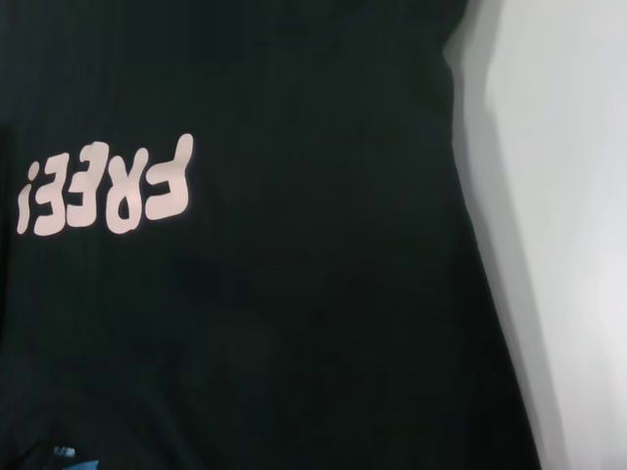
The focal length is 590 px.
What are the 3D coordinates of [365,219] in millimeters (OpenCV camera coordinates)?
(19, -7, 247)

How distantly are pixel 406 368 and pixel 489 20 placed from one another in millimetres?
139

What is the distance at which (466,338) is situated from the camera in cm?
21.5

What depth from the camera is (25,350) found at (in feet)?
1.231

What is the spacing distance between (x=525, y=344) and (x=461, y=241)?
43 millimetres

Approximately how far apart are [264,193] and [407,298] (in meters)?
0.092

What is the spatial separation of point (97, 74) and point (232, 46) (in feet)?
0.390

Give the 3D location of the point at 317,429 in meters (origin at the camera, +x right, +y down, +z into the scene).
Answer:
(-0.001, 0.078, 0.242)

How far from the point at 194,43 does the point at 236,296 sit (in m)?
0.149

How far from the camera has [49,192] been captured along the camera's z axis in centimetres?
39.3

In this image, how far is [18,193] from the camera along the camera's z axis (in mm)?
415

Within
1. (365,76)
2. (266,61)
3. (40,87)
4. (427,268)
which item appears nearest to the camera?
(427,268)

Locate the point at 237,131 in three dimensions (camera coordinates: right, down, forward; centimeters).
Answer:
(-4.1, -5.3, 30.1)

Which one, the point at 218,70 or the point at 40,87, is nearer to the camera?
the point at 218,70

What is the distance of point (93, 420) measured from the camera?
32.4 centimetres

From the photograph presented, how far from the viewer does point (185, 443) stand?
28.3cm

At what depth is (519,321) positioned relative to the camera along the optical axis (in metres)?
0.207

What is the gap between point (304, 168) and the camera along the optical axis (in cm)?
27.2

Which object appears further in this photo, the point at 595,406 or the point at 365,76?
the point at 365,76

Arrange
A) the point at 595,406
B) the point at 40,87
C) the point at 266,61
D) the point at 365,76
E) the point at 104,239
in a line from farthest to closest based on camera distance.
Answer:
1. the point at 40,87
2. the point at 104,239
3. the point at 266,61
4. the point at 365,76
5. the point at 595,406

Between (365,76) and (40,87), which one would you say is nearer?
(365,76)

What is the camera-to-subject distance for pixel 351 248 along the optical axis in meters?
0.249

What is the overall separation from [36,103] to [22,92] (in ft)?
0.084
